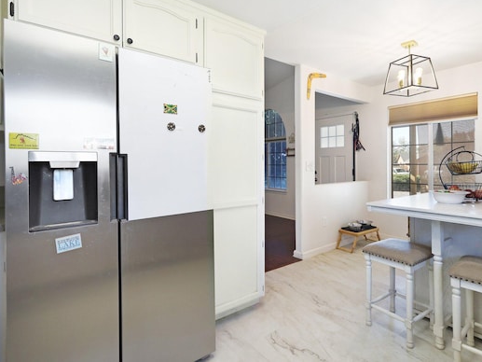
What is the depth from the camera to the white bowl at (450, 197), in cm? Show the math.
Edges: (433, 196), (465, 197)
True size across the line of sight ≈ 23.2 cm
Size in pixels = √((465 − 433)² + (197 − 196)²) = 32 px
Focal length ≈ 270 px
Depth = focal length × true size / size in pixels = 270 × 23.2 / 32 = 195.8 cm
